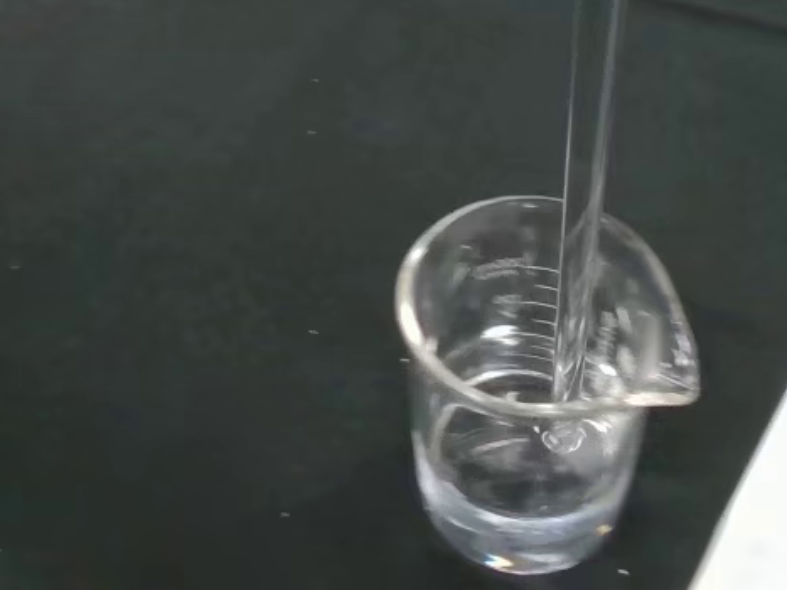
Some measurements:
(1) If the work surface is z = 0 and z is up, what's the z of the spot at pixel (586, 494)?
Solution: 4.3 centimetres
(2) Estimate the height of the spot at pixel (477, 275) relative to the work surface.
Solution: 7.6 centimetres
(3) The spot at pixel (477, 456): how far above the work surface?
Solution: 6.3 centimetres
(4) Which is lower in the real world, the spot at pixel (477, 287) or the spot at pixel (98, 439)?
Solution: The spot at pixel (98, 439)
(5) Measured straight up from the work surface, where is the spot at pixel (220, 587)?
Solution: 0.0 centimetres
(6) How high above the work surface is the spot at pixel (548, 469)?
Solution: 6.2 centimetres
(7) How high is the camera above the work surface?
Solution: 30.5 centimetres
